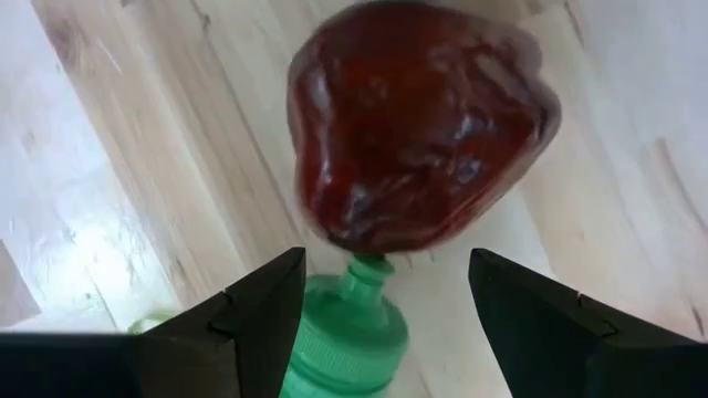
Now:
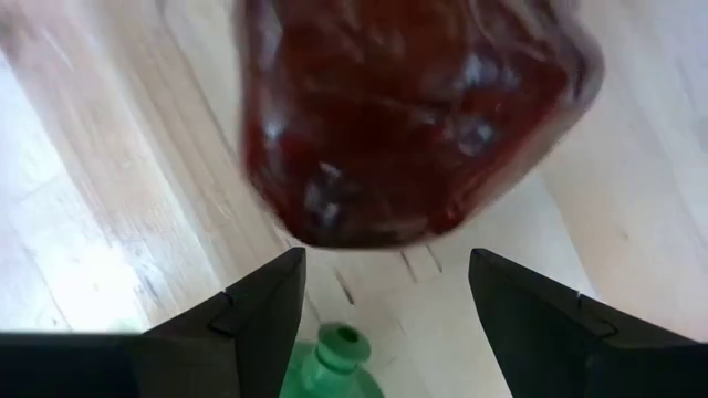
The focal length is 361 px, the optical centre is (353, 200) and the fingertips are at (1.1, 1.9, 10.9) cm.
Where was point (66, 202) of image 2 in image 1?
[107, 191]
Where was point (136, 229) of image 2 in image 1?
[170, 216]
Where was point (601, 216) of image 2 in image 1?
[563, 219]
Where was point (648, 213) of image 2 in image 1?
[599, 219]
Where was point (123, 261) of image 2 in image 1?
[156, 244]
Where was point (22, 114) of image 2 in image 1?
[73, 114]
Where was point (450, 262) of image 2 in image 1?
[442, 253]
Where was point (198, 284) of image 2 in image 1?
[224, 266]
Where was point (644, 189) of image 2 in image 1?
[597, 200]
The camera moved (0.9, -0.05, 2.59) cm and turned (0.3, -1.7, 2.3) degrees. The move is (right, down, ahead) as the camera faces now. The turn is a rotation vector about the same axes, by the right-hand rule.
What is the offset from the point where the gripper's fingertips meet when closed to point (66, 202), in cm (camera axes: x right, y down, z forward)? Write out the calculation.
In image 1: (107, 191)
Lens distortion: small
With the camera's turn undone = (107, 191) rotated by (-0.3, 1.7, -2.3) degrees = (122, 203)
Shift in x = 122 − 66 = 56 px
Pixels from centre = 122 − 353 = -231 px
Depth = (focal length × move right − pixels from centre × move ahead) / shift = (361 × 0.9 − (-231) × 2.59) / 56 = (324.9 − (-598.29)) / 56 = 923.19 / 56 = 16.5 cm
Right of the camera ≈ -13.3 cm
Down from the camera ≈ 0.1 cm
From the fingertips = (right, down, depth) − fingertips = (-13.3, 0.1, 16.5) − (1.1, 1.9, 10.9) = (-14.4, -1.8, 5.6) cm
Between the fingers? no
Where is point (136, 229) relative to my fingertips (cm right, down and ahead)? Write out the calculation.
In image 1: (170, 216)
Lens distortion: small
With the camera's turn undone = (170, 216) rotated by (-0.3, 1.7, -2.3) degrees = (184, 225)
Shift in x = 184 − 136 = 48 px
Pixels from centre = 184 − 353 = -169 px
Depth = (focal length × move right − pixels from centre × move ahead) / shift = (361 × 0.9 − (-169) × 2.59) / 48 = (324.9 − (-437.71)) / 48 = 762.61 / 48 = 15.9 cm
Right of the camera = (x − centre x) × depth / focal length = (136 − 353) × 15.9 / 361 = -9.6 cm
Down from the camera = (y − centre y) × depth / focal length = (229 − 200) × 15.9 / 361 = 1.3 cm
From the fingertips = (right, down, depth) − fingertips = (-9.6, 1.3, 15.9) − (1.1, 1.9, 10.9) = (-10.7, -0.6, 5.0) cm
Between the fingers? no
